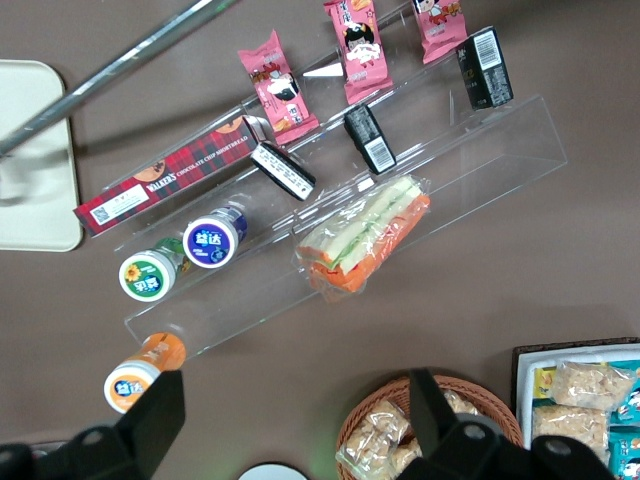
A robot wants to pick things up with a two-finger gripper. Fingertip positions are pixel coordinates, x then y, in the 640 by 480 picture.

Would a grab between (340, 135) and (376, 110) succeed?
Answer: Yes

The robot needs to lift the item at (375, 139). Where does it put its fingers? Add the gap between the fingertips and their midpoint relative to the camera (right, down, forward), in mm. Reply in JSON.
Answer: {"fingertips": [[347, 152], [388, 127]], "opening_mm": 52, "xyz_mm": [48, -112, 429]}

